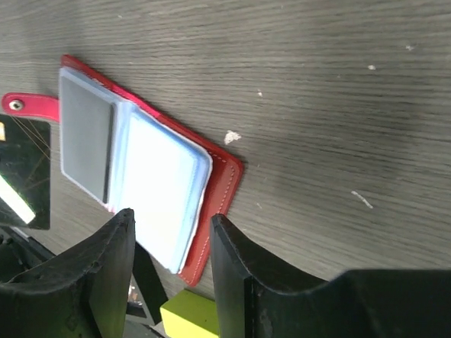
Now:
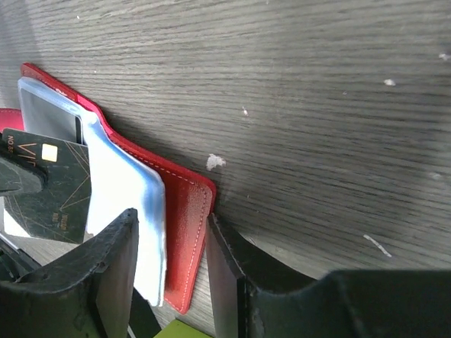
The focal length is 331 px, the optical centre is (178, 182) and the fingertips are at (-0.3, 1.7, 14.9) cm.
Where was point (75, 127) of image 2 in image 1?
[109, 113]
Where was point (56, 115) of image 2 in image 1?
[91, 102]
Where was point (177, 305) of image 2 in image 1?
[188, 278]
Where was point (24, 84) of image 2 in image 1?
[67, 73]
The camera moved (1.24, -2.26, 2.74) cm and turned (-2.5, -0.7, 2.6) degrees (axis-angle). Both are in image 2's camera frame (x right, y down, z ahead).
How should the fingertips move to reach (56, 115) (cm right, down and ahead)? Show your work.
In image 1: (91, 102)
Lens distortion: small
Without the rotation = (91, 102) rotated by (2.5, 0.7, -2.6) degrees = (90, 91)
Shift in x = 90 - 56 = 34 px
Pixels from centre = 90 - 178 = -88 px
Depth = (focal length * move right - pixels from centre * move ahead) / shift = (331 * 1.24 - (-88) * 2.74) / 34 = (410.44 - (-241.12)) / 34 = 651.56 / 34 = 19.2 cm
Right of the camera = (x - centre x) * depth / focal length = (56 - 178) * 19.2 / 331 = -7.1 cm
Down from the camera = (y - centre y) * depth / focal length = (115 - 182) * 19.2 / 331 = -3.9 cm
From the fingertips = (right, down, depth) - fingertips = (-7.1, -3.9, 19.2) - (-0.3, 1.7, 14.9) = (-6.8, -5.6, 4.3) cm
Between the fingers? no
